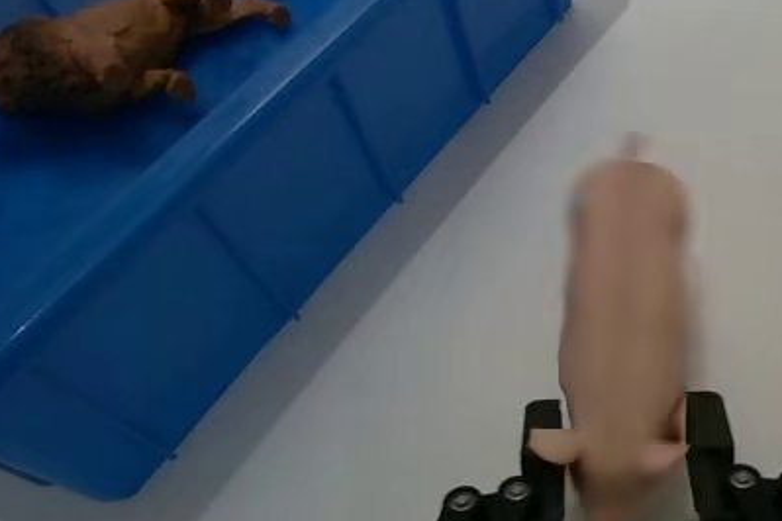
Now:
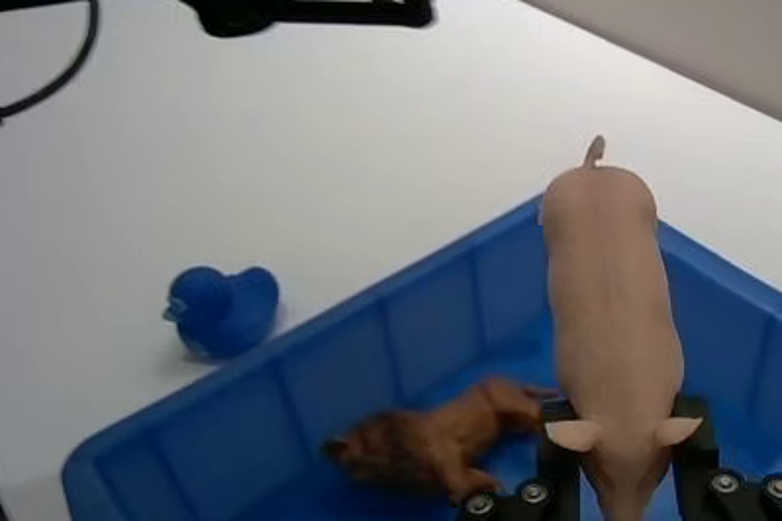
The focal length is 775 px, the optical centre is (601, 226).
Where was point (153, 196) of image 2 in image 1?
out of view
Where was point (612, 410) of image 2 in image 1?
moved
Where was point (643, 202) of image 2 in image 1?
moved
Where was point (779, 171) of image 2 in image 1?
out of view
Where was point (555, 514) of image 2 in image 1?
on the gripper
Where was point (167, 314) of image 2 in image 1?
out of view
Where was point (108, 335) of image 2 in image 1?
out of view
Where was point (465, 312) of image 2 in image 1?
out of view
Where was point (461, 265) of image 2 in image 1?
out of view
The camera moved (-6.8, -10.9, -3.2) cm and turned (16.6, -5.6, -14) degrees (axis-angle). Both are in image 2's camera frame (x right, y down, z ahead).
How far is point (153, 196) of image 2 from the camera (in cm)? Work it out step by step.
In image 1: out of view, so can't triangulate
Depth by eye: about 49.0 cm
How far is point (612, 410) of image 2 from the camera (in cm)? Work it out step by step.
In image 1: it moved, so can't triangulate
Depth by eye: about 16.1 cm
